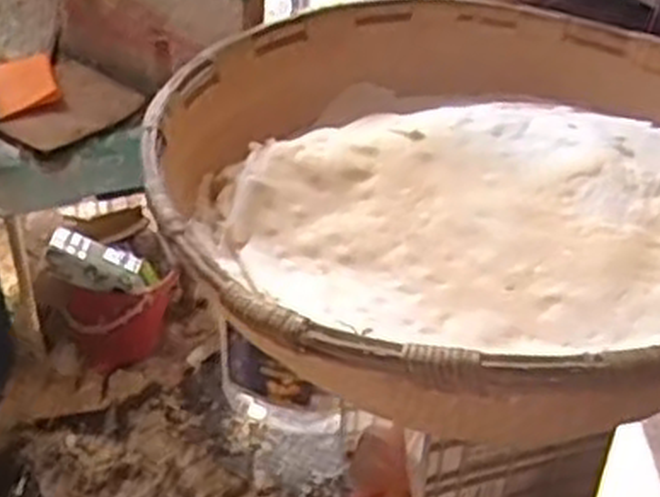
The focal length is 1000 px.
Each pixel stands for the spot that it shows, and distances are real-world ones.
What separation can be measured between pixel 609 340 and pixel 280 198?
0.44 metres

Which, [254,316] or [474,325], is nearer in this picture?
[254,316]

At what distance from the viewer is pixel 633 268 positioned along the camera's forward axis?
1152 millimetres

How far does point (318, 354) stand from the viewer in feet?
3.14

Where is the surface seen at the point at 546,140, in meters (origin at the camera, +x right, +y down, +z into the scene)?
(0.302, -0.150, 1.382)

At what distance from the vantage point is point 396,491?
5.294 ft

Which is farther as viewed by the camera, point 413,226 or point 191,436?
point 191,436

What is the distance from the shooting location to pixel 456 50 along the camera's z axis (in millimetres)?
1548

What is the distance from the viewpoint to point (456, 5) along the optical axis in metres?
1.52

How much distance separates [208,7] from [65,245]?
1.813 ft

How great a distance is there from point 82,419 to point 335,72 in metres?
0.82

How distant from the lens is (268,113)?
56.78 inches

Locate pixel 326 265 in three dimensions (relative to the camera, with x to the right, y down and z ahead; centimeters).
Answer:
(-0.4, 2.0, 119.5)

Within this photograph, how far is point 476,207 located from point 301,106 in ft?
1.15

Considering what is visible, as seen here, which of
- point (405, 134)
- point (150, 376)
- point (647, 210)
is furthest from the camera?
point (150, 376)

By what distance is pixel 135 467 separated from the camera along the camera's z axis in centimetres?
179.4

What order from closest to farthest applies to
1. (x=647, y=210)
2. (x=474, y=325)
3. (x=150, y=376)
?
(x=474, y=325) < (x=647, y=210) < (x=150, y=376)

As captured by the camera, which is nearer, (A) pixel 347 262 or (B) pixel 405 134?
(A) pixel 347 262

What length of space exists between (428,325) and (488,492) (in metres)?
0.38

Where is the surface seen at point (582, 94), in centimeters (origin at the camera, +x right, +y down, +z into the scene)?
(40.7, -24.7, 159.5)

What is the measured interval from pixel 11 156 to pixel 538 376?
3.256 ft

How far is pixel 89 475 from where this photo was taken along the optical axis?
1.76 meters

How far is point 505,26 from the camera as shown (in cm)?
156.2
